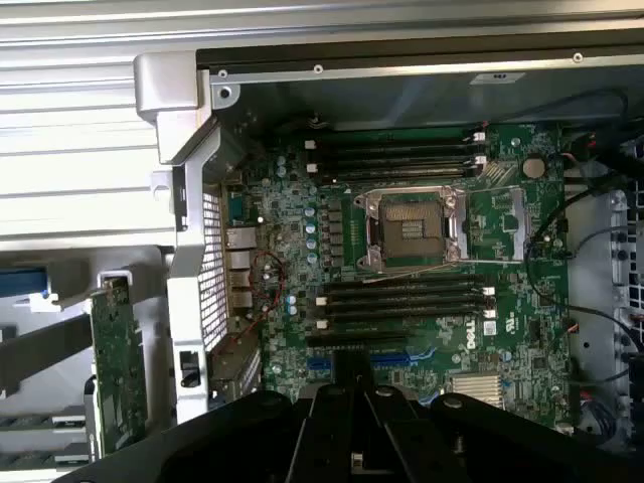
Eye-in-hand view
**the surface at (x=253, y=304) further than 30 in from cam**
Nope.

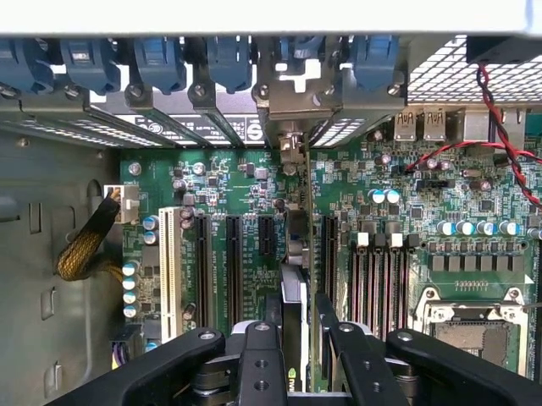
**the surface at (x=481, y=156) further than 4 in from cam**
Yep.

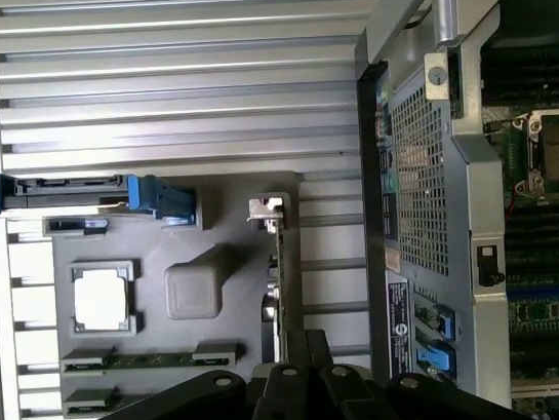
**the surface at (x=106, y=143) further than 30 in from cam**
Nope.

